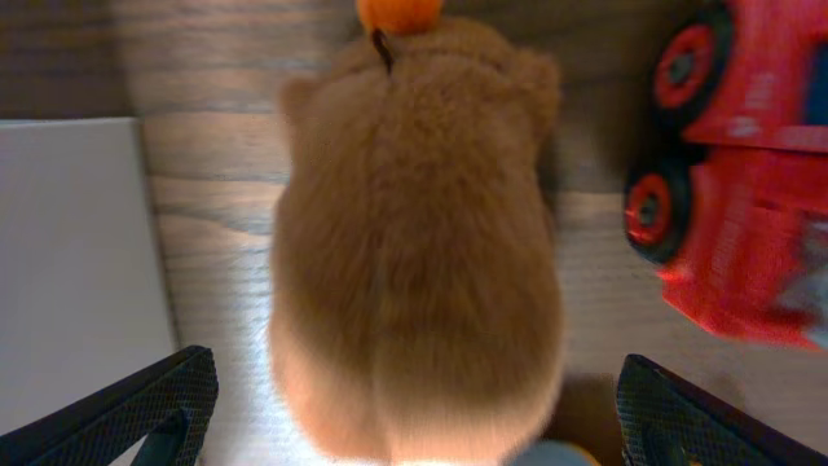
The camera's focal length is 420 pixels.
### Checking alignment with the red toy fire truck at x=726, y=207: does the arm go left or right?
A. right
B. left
A. right

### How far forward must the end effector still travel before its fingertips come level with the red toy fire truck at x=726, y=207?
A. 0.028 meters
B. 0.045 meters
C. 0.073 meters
A. 0.028 meters

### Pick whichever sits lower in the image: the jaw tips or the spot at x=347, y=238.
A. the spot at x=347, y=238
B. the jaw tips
B. the jaw tips

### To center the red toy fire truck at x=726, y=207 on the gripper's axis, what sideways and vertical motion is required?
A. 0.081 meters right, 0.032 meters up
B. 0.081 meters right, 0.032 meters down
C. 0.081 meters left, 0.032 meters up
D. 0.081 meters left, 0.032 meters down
A. 0.081 meters right, 0.032 meters up

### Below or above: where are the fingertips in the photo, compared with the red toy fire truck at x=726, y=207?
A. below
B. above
A. below

